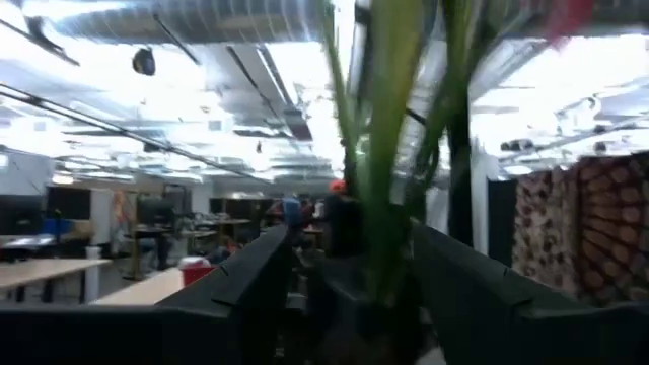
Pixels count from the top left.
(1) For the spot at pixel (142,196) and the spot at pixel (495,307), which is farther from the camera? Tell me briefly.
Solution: The spot at pixel (142,196) is more distant.
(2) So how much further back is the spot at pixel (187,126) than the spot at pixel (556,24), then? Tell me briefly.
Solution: Approximately 3.01 m.
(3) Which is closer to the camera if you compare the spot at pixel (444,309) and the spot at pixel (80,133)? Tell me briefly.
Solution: The spot at pixel (444,309), by the look of it.
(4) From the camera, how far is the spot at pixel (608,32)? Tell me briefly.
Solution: About 2.31 m from the camera.
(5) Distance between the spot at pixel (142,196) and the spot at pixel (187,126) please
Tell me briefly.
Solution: roughly 1.31 m
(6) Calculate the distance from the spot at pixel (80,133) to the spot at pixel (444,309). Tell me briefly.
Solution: approx 6.15 m
